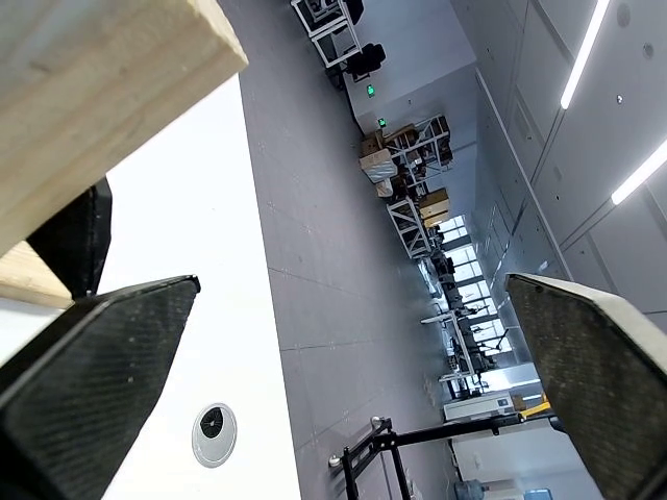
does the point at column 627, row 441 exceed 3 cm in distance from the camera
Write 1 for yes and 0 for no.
1
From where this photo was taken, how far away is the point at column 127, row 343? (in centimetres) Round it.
7
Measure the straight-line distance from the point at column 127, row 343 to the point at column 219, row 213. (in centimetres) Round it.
42
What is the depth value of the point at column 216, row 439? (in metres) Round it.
0.33
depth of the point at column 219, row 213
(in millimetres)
453
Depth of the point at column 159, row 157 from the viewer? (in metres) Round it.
0.38
